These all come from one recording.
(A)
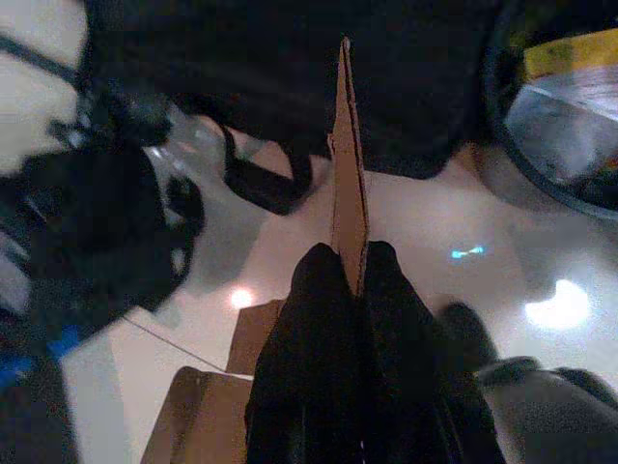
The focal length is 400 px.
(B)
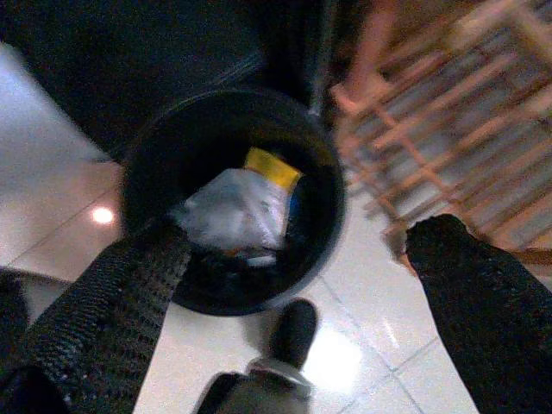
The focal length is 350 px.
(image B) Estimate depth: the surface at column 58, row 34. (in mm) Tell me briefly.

Roughly 416 millimetres from the viewpoint.

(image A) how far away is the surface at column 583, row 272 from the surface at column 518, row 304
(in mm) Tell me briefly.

Roughly 95 millimetres.

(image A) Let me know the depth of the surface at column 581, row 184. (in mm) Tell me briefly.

It's 420 millimetres away.

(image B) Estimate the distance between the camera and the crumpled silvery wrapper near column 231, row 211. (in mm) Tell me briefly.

Close to 505 millimetres.

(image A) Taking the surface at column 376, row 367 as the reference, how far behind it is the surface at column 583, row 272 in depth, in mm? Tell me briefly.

Depth difference is 485 millimetres.

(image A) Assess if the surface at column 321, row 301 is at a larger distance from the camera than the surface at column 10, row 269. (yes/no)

no

